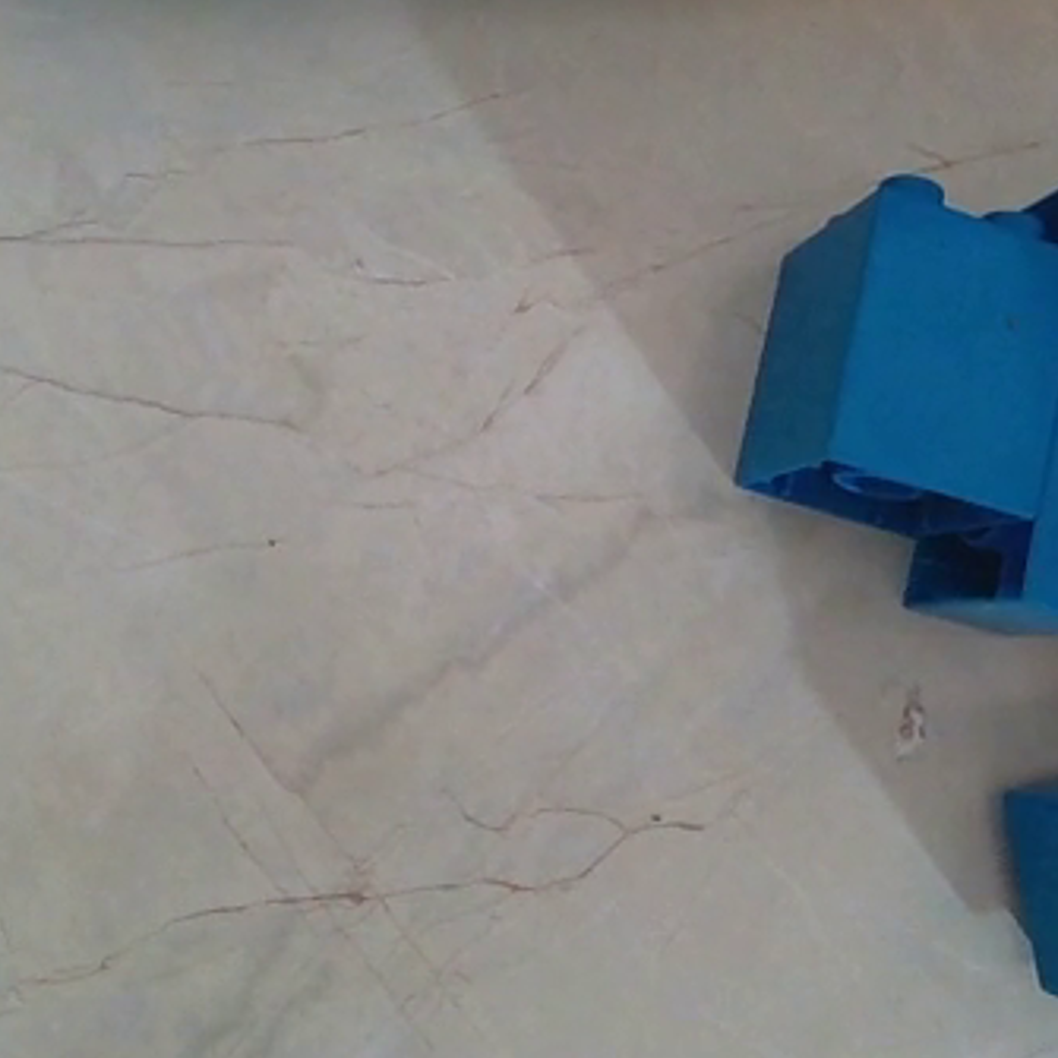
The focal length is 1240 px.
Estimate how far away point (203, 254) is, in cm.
17.7
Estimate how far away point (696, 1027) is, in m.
0.18
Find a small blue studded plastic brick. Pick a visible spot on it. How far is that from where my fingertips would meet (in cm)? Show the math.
Where the fingertips would meet: pixel (507, 1013), depth ≈ 9.3 cm
Small blue studded plastic brick: pixel (917, 333), depth ≈ 16.4 cm
Forward = object depth - fingertip depth = 16.4 - 9.3 = 7.1 cm
Right of the fingertips ≈ 5.5 cm
Down from the fingertips ≈ -6.3 cm
Straight-line distance = √(forward² + right² + down²) = √(7.1² + 5.5² + (-6.3)²) = 11.0 cm
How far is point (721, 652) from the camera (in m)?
0.19
